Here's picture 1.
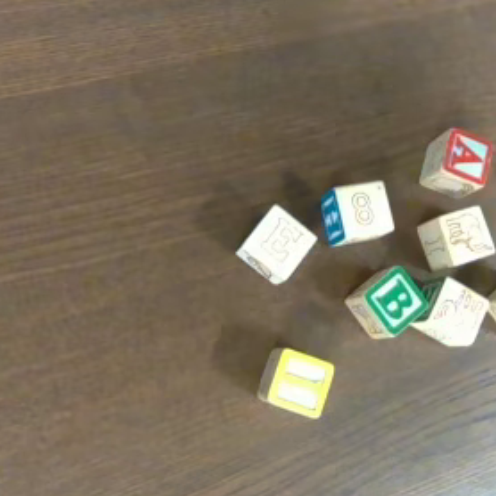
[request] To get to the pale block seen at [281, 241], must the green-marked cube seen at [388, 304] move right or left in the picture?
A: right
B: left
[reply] B: left
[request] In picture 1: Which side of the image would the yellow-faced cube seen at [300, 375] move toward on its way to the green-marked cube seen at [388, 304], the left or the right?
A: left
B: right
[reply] B: right
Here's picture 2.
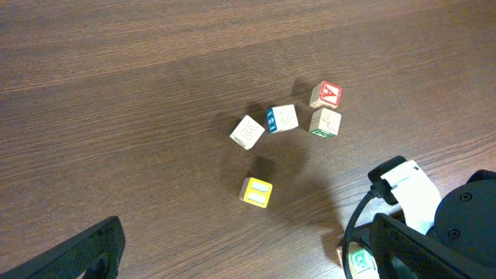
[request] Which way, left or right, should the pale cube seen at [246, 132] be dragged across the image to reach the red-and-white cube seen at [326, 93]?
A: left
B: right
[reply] B: right
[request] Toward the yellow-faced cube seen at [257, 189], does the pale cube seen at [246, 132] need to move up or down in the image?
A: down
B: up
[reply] A: down
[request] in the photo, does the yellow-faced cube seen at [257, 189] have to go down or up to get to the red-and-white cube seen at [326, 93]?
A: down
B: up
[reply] B: up
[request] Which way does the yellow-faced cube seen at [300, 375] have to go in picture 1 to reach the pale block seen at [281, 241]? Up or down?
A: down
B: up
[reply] B: up
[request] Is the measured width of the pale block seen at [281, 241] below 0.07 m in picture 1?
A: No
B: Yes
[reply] B: Yes
